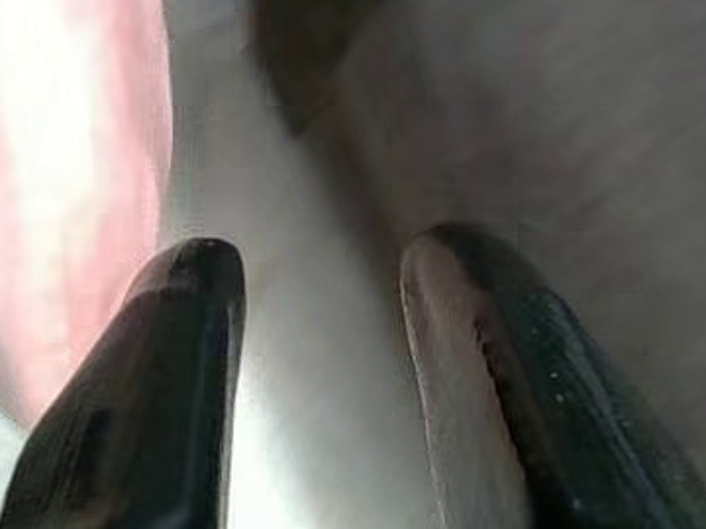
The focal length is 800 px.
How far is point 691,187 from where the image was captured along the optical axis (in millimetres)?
435

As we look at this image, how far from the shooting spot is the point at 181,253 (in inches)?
3.49

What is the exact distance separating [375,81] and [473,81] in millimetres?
85

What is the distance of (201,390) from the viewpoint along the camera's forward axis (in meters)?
0.067

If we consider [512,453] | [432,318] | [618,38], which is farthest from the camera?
[618,38]

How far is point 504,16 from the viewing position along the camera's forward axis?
44.7cm

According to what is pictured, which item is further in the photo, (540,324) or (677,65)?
(677,65)

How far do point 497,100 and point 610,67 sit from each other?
2.46 inches

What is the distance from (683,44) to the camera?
0.446m

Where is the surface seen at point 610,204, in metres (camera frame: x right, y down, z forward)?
(0.138, -0.034, 0.440)

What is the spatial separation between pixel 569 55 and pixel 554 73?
13mm

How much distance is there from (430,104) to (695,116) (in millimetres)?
145

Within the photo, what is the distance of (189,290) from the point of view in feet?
0.260

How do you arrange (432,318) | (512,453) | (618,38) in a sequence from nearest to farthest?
(512,453), (432,318), (618,38)

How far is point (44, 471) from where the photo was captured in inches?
2.43

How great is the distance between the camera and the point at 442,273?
8.9 cm

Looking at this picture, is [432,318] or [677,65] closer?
[432,318]

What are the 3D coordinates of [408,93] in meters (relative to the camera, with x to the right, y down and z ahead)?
(0.035, -0.110, 0.498)

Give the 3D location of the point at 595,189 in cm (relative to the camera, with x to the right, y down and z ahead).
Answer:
(13.0, -4.2, 44.2)

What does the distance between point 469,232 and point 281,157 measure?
76.9 cm

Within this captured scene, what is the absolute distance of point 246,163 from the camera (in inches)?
32.87

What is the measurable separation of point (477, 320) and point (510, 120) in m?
0.396
